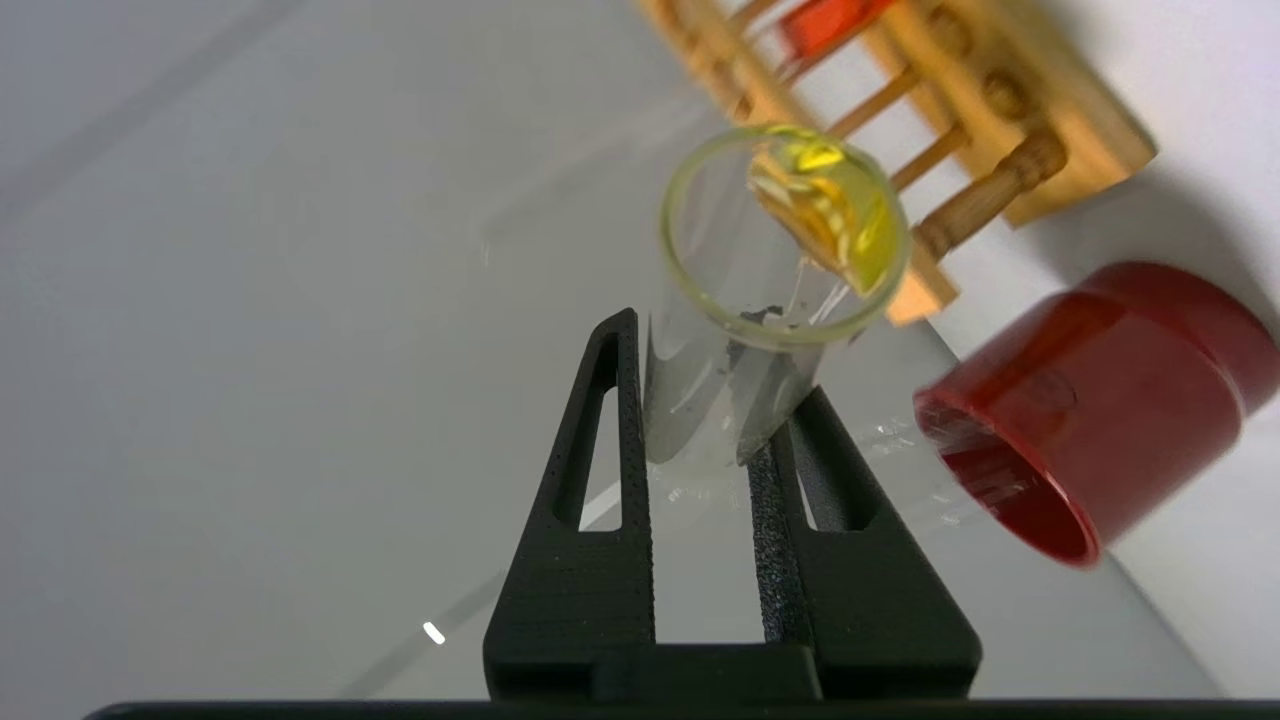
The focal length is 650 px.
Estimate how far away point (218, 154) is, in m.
0.43
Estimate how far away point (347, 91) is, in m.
0.43
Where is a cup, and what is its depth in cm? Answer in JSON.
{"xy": [1095, 406], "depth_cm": 20.6}
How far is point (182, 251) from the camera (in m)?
0.43
